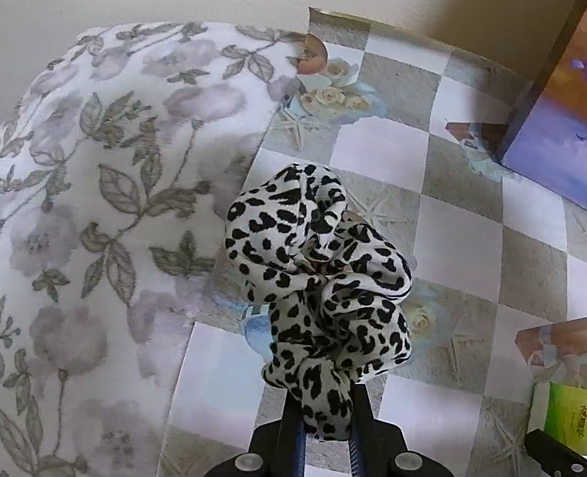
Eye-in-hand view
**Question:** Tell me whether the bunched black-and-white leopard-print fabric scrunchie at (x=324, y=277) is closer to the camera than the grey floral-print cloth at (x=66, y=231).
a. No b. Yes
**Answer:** b

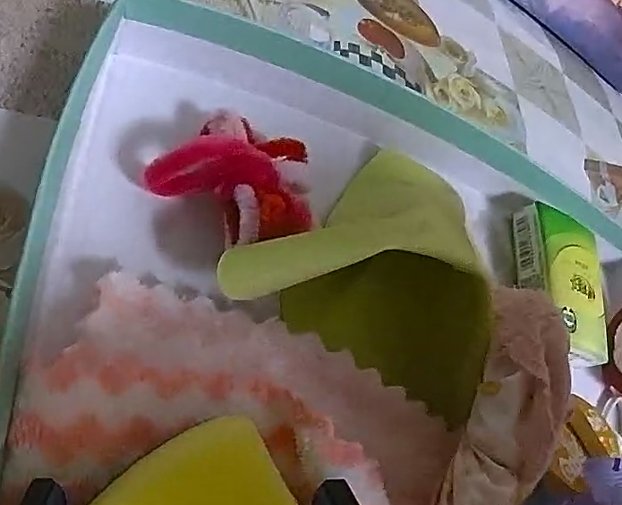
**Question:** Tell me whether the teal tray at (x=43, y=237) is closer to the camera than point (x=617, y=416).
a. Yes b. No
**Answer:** a

